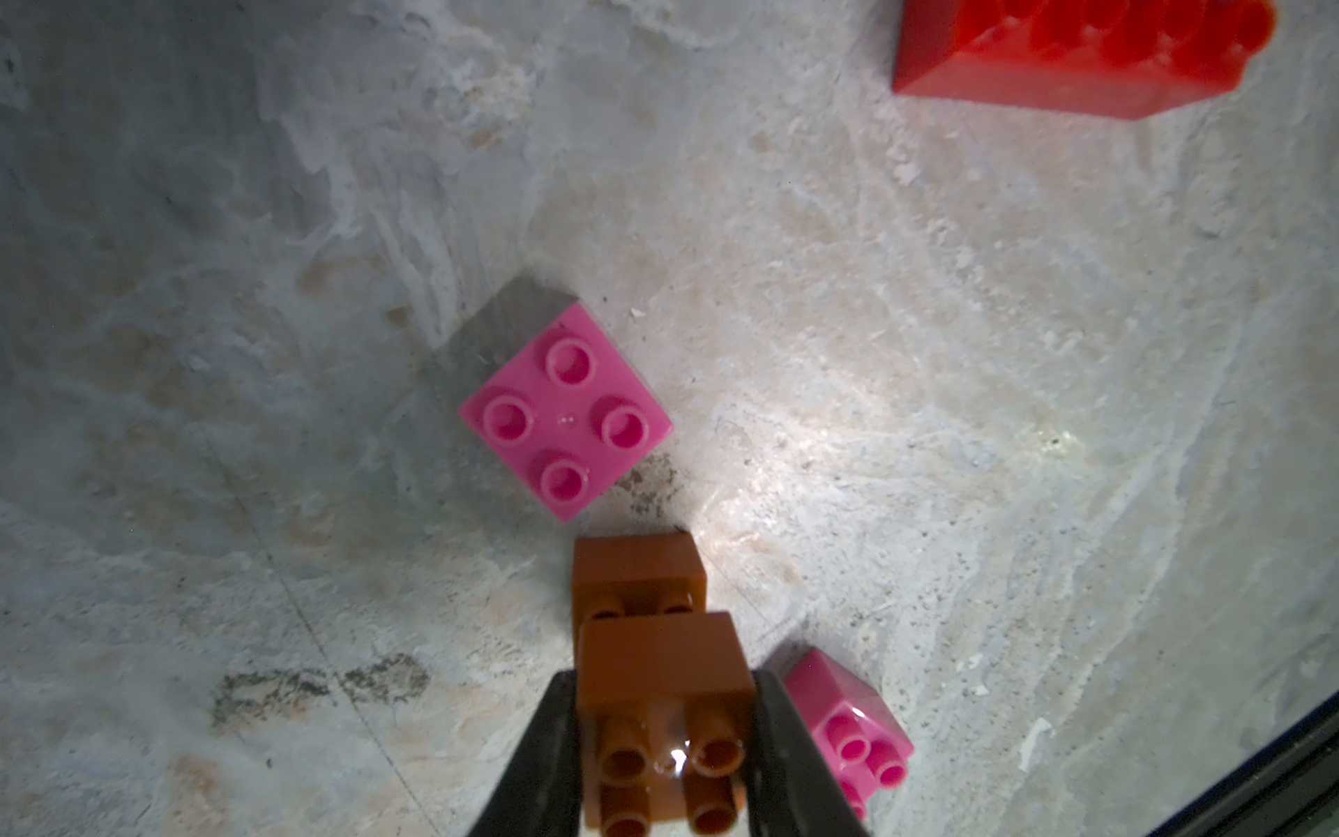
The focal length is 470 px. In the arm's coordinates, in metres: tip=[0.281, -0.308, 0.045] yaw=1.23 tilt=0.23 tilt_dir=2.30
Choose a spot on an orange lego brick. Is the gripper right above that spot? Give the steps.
Orange lego brick: pixel (667, 690)
Where the gripper would land: (661, 691)
Error right in the image ~ 0.000 m
Error up in the image ~ 0.013 m
Image right, in the arm's axes = (cos(yaw), sin(yaw)) = (cos(1.23), sin(1.23)) = (0.334, 0.942)
Image up, in the arm's axes = (-sin(yaw), cos(yaw)) = (-0.942, 0.334)
Move = error right * image right + error up * image up = 0.000 * (0.334, 0.942) + 0.013 * (-0.942, 0.334) = (-0.012, 0.004) m
Goal = tip + move = (0.281, -0.308) + (-0.012, 0.004) = (0.269, -0.304) m
Distance to move = sqrt((-0.012)**2 + 0.004**2) = 0.013 m
Lined up (within 0.02 m)? 0.013 < 0.02, so yes
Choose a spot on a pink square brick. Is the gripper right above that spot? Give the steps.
Pink square brick: pixel (565, 413)
Where the gripper would land: (661, 691)
Error right in the image ~ -0.018 m
Error up in the image ~ 0.050 m
Image right, in the arm's axes = (cos(yaw), sin(yaw)) = (cos(1.23), sin(1.23)) = (0.334, 0.942)
Image up, in the arm's axes = (-sin(yaw), cos(yaw)) = (-0.942, 0.334)
Move = error right * image right + error up * image up = -0.018 * (0.334, 0.942) + 0.050 * (-0.942, 0.334) = (-0.053, 0.000) m
Goal = tip + move = (0.281, -0.308) + (-0.053, 0.000) = (0.228, -0.308) m
Distance to move = sqrt((-0.053)**2 + 0.000**2) = 0.053 m
Lined up (within 0.02 m)? 0.053 >= 0.02, so no
